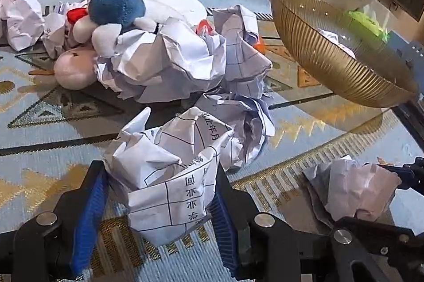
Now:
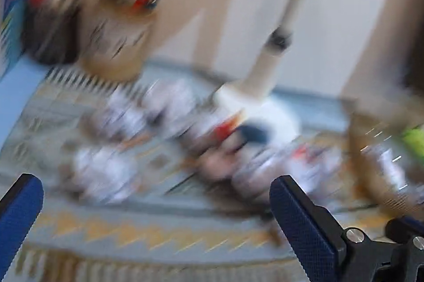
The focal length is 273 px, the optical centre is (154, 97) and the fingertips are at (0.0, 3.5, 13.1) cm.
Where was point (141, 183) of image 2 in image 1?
out of view
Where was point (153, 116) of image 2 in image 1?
out of view
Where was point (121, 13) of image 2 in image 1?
out of view
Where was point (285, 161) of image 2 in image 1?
[166, 36]
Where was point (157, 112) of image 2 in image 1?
out of view
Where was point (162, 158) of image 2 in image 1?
[9, 80]
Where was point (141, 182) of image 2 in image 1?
out of view
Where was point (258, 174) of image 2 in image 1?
[127, 59]
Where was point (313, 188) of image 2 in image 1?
[221, 71]
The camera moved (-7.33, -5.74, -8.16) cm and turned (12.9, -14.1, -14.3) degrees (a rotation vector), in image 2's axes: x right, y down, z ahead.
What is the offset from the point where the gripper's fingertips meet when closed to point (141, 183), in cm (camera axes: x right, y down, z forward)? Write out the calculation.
In image 1: out of view, so can't triangulate
Estimated depth ≈ 26.3 cm
Right of the camera ≈ -1.3 cm
Down from the camera ≈ 8.6 cm
Offset = (right, down, depth) - fingertips = (-1.3, 8.6, 26.3) - (0.0, 3.5, 13.1) = (-1.3, 5.1, 13.2) cm
Would the fingertips close on that exact spot? no
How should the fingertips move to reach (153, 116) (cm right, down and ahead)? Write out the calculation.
In image 1: out of view, so can't triangulate
Estimated depth ≈ 33.5 cm
Right of the camera = (x - centre x) * depth / focal length = (153 - 154) * 33.5 / 273 = -0.1 cm
Down from the camera = (y - centre y) * depth / focal length = (116 - 97) * 33.5 / 273 = 2.3 cm
Offset = (right, down, depth) - fingertips = (-0.1, 2.3, 33.5) - (0.0, 3.5, 13.1) = (-0.1, -1.2, 20.4) cm
Would the fingertips close on that exact spot? no
